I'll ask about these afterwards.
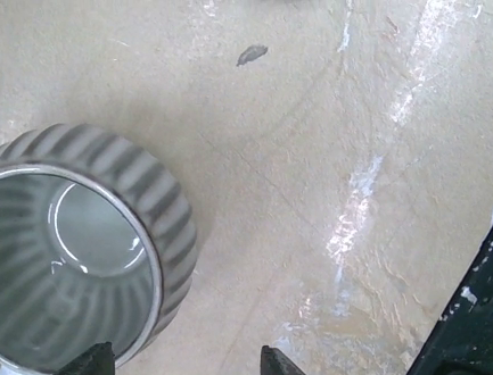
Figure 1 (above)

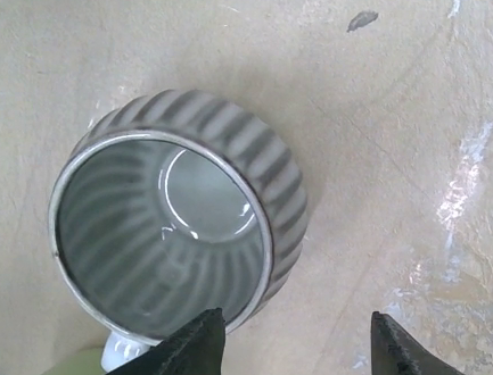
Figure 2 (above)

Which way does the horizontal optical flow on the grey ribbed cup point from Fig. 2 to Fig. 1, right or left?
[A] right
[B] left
[B]
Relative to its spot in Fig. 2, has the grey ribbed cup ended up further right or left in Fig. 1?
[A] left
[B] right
[A]
